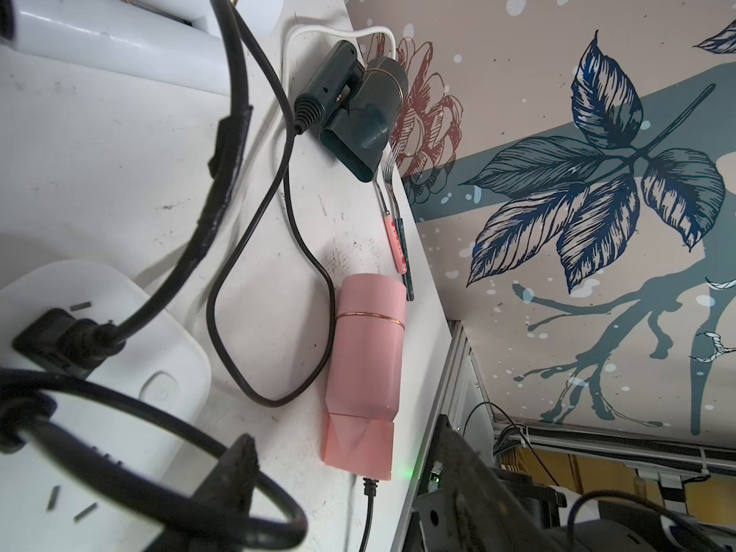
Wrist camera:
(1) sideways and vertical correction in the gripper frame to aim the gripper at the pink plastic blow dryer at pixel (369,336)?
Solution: 1.9 centimetres to the right, 8.2 centimetres down
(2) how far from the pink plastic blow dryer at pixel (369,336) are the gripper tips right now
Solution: ~17.5 centimetres
